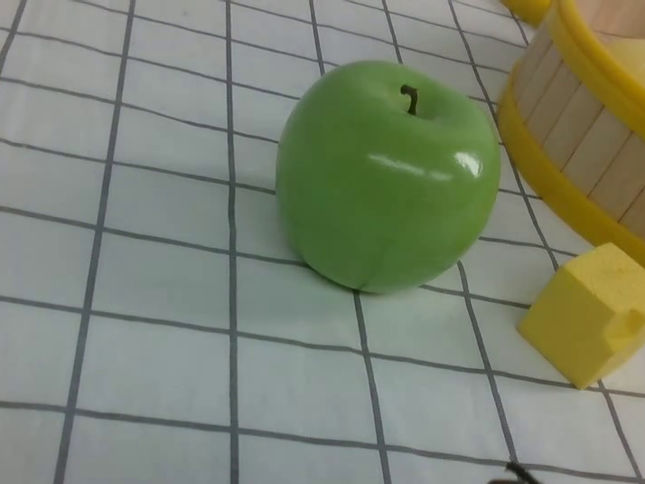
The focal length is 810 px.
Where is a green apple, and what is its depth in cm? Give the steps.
Position in the image: (387, 177)
Endpoints: (334, 282), (431, 78)
Size in pixels = √((431 − 334)² + (282 − 78)²) = 226 px
True size ≈ 7.8 cm
Distance = focal length × true size / size in pixels = 810 × 7.8 / 226 = 28.0 cm
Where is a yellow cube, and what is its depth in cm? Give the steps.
Position in the image: (594, 313)
Endpoints: (550, 364), (638, 264)
Size in pixels = √((638 − 550)² + (364 − 264)²) = 133 px
True size ≈ 4.8 cm
Distance = focal length × true size / size in pixels = 810 × 4.8 / 133 = 29.2 cm
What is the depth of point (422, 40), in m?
0.47
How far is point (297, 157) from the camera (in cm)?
28.0
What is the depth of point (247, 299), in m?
0.29
